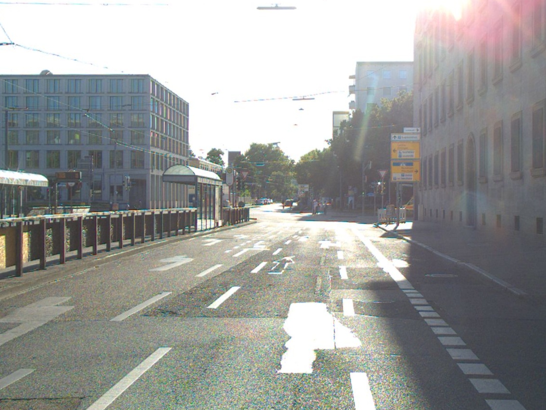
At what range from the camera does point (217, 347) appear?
8.35 m

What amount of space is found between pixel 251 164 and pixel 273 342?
56.7 metres

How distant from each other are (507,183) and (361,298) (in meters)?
21.1

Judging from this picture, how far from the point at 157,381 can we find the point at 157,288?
704 centimetres

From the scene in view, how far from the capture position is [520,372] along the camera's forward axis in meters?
7.22

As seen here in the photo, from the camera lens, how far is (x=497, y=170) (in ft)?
110

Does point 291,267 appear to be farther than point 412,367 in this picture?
Yes

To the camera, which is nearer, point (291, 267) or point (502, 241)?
point (291, 267)

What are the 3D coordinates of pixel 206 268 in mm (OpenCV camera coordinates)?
(-1590, 1435, 18600)

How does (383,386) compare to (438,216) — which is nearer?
(383,386)

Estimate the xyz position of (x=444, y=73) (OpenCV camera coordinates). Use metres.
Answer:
(11.10, -8.08, 49.87)

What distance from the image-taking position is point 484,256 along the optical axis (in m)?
21.6

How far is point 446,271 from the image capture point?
18.0m

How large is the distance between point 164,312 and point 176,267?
24.3ft

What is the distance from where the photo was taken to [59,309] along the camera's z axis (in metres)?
11.1

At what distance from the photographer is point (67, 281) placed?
1535 cm

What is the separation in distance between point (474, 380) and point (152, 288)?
8.07m

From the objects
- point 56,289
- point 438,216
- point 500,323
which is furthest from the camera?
point 438,216

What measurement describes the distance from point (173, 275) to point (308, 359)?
892cm

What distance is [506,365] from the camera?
294 inches

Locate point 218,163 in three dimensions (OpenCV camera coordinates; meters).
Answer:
(-3.22, -2.32, 45.92)

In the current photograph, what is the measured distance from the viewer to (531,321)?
1048 centimetres

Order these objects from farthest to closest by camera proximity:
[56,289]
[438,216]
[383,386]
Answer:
[438,216] > [56,289] > [383,386]
